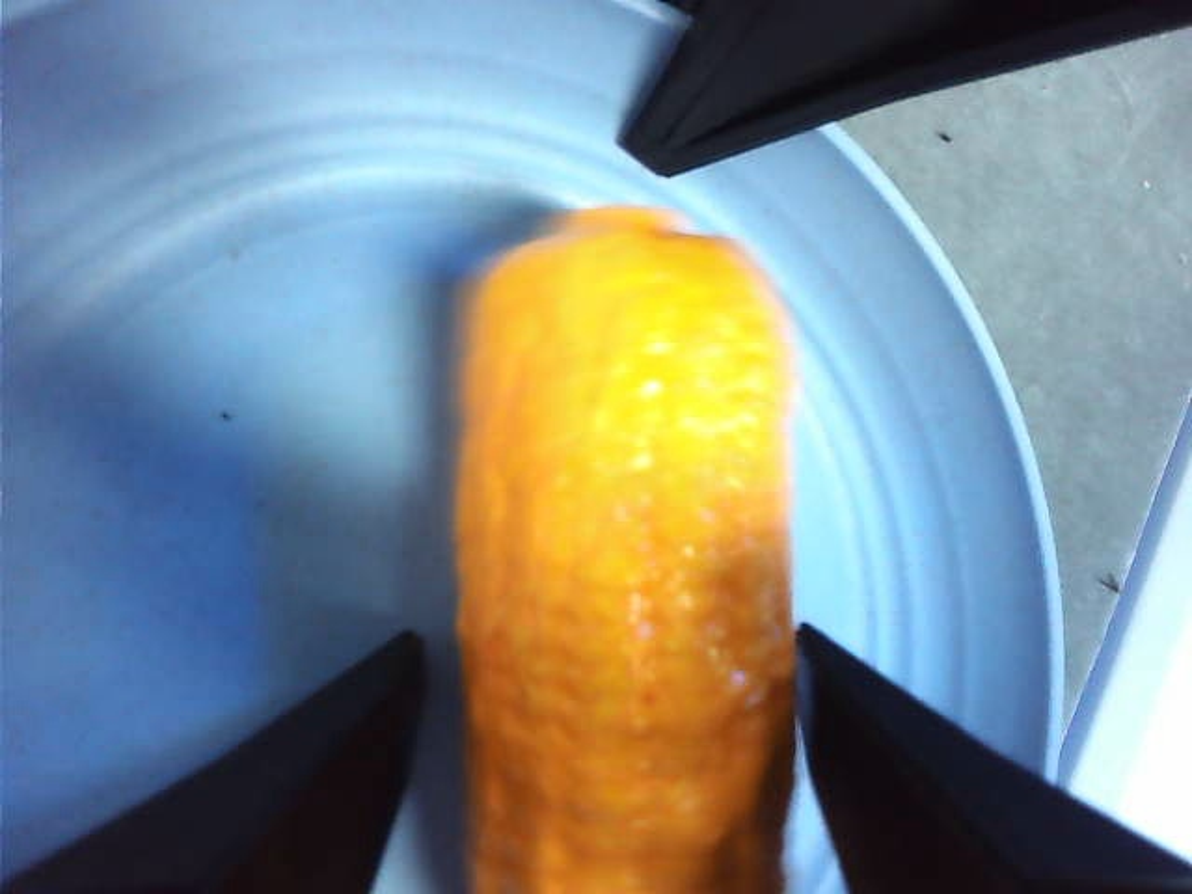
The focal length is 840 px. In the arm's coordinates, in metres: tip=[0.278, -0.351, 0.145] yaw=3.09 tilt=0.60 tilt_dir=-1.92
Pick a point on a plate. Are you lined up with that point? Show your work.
Plate: at (257, 190)
Going straight down, the gripper lands at: (616, 651)
Error right in the image ≈ -0.055 m
Error up in the image ≈ 0.069 m
Image right, in the arm's axes = (cos(yaw), sin(yaw)) = (cos(3.09), sin(3.09)) = (-0.999, 0.052)
Image up, in the arm's axes = (-sin(yaw), cos(yaw)) = (-0.052, -0.999)
Move = error right × image right + error up × image up = -0.055 × (-0.999, 0.052) + 0.069 × (-0.052, -0.999) = (0.051, -0.072) m
Goal = tip + move = (0.278, -0.351) + (0.051, -0.072) = (0.329, -0.423) m
Length of the move = √(0.051² + (-0.072)²) = 0.088 m
Lined up (within 0.02 m)? 0.088 ≥ 0.02, so no
